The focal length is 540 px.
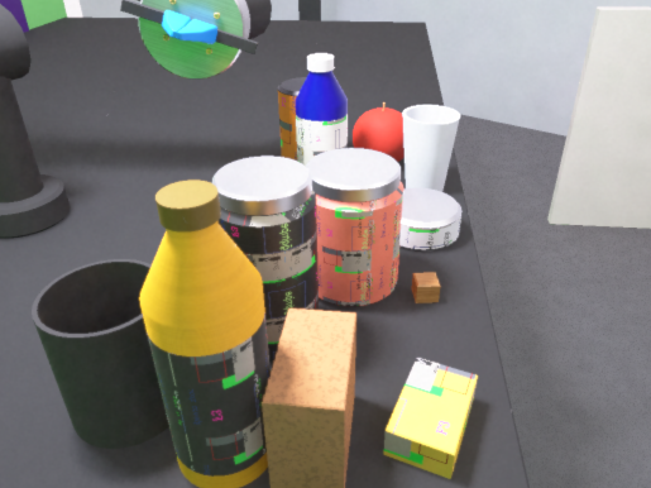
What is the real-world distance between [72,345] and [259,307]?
0.382 ft

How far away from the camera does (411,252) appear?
0.565 metres

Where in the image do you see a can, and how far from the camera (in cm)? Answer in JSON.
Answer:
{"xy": [429, 220], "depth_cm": 55.0}

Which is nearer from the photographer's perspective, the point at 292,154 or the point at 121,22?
the point at 292,154

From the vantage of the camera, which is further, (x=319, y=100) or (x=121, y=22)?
(x=121, y=22)

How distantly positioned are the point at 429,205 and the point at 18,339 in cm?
40.4

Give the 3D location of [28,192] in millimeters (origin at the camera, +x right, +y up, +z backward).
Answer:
(-325, 56, -599)

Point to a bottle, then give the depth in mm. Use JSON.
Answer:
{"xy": [207, 340], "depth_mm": 276}

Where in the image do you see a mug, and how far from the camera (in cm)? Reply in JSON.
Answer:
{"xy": [106, 360], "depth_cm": 32.8}

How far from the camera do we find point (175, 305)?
0.270m

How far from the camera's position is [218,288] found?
0.272m

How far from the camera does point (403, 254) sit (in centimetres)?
56.1

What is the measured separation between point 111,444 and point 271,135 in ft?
1.865

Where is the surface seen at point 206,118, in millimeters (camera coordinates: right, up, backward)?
(-200, 213, -916)

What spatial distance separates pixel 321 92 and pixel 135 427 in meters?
0.401

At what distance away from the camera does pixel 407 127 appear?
628 mm

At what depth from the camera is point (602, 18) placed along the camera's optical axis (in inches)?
64.60

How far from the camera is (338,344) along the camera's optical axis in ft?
1.103

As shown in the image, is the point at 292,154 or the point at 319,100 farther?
the point at 292,154

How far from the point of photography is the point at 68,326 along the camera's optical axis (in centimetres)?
38.0
